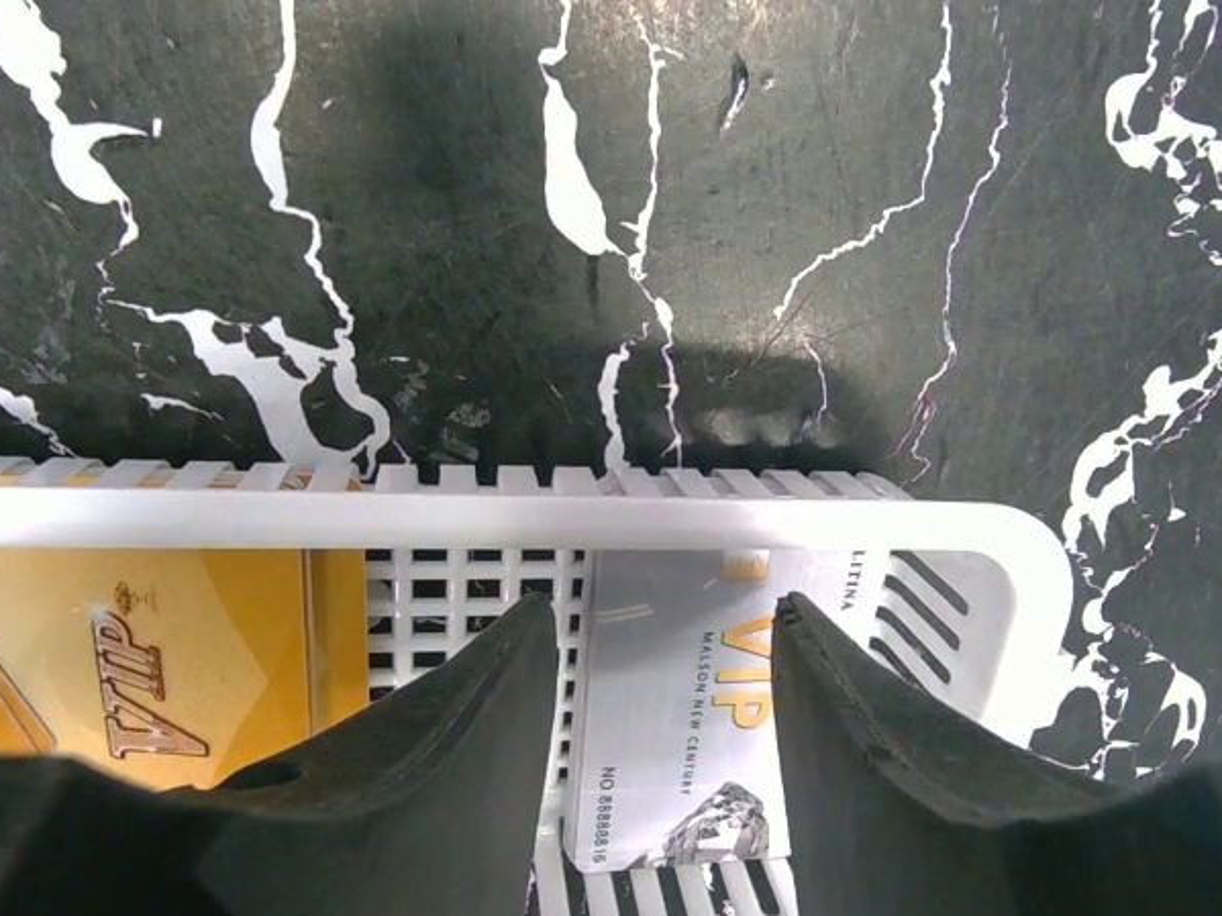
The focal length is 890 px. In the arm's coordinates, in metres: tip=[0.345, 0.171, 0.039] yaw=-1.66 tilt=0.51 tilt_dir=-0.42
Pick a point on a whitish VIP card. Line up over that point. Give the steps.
Whitish VIP card: at (674, 776)
Spot straight below the gripper: (653, 588)
Offset right in the image ≈ 0.005 m
Offset up in the image ≈ -0.046 m
Image right, in the arm's axes = (cos(yaw), sin(yaw)) = (cos(-1.66), sin(-1.66)) = (-0.089, -0.996)
Image up, in the arm's axes = (-sin(yaw), cos(yaw)) = (0.996, -0.089)
Move = offset right × image right + offset up × image up = 0.005 × (-0.089, -0.996) + (-0.046) × (0.996, -0.089) = (-0.046, -0.001) m
Goal = tip + move = (0.345, 0.171) + (-0.046, -0.001) = (0.299, 0.170) m
Length of the move = √((-0.046)² + (-0.001)²) = 0.046 m
Lined up before moving (within 0.02 m)? 0.046 ≥ 0.02, so no
